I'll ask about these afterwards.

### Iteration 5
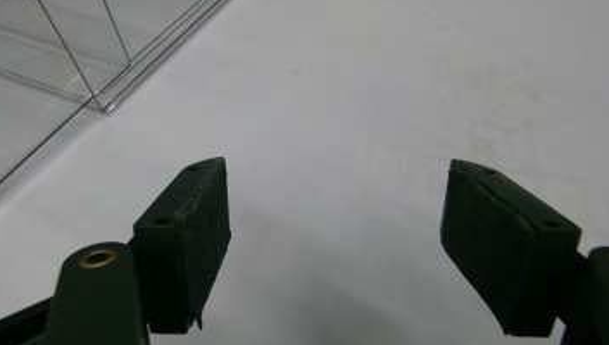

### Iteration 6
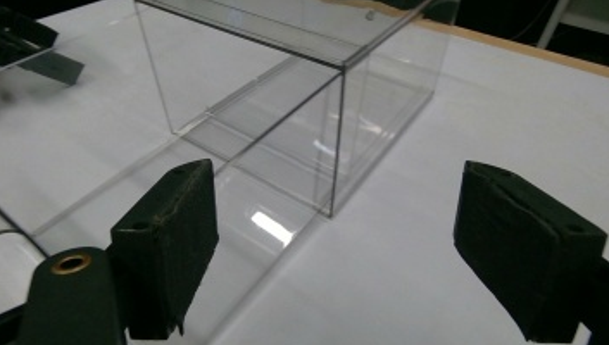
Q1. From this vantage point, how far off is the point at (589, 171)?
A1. 28.8 cm

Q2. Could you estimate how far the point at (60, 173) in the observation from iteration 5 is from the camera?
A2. 16.5 cm

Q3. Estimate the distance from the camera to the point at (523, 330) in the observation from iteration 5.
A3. 7.4 cm

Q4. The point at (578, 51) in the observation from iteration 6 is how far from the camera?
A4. 162.0 cm

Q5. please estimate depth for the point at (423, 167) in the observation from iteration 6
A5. 28.7 cm

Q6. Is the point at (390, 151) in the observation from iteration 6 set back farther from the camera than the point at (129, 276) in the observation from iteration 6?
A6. yep

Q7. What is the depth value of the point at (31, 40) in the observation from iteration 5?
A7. 22.5 cm

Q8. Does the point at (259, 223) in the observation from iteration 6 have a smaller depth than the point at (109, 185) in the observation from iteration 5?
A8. nope

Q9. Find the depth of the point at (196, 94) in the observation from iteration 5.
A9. 19.7 cm

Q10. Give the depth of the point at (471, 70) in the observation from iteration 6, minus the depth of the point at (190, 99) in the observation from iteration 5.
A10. 20.4 cm

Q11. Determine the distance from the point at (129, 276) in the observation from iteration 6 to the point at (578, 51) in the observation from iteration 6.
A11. 205.4 cm

